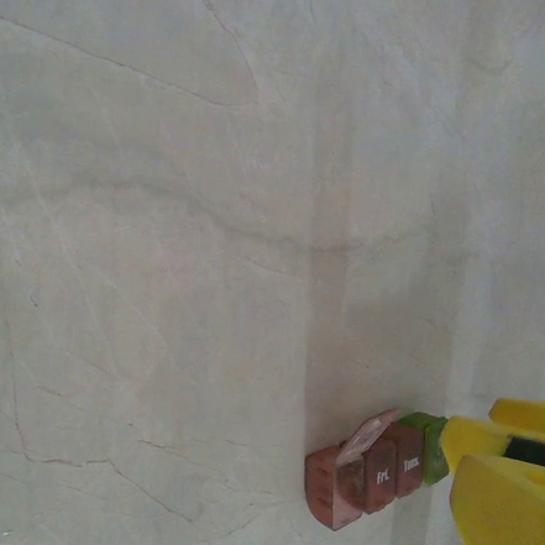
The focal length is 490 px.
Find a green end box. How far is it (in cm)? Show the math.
Pixel: (435, 464)
Opposite edges: (419, 411), (445, 476)
Size in the image = √((445 − 419)² + (476 − 411)²) = 70 px
True size ≈ 4.9 cm
Depth = focal length × true size / size in the image = 490 × 4.9 / 70 = 34.3 cm
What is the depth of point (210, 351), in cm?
23.1
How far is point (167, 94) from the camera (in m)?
0.204
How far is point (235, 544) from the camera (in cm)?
25.3
